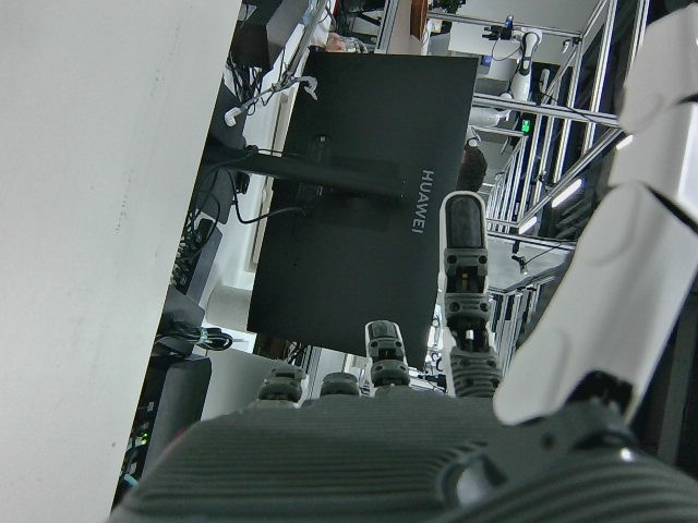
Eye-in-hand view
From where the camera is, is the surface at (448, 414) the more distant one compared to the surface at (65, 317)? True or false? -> false
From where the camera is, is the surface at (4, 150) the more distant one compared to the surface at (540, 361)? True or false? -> true
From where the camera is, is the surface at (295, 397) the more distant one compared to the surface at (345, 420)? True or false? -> true
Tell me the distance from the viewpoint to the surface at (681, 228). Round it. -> 3 inches
